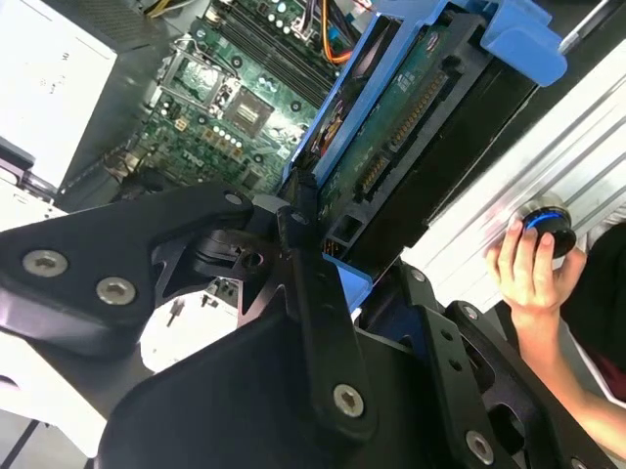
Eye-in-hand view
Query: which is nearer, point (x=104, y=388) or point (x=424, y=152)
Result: Point (x=104, y=388)
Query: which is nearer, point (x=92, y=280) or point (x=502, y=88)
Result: Point (x=92, y=280)
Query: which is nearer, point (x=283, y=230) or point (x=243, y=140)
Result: Point (x=283, y=230)
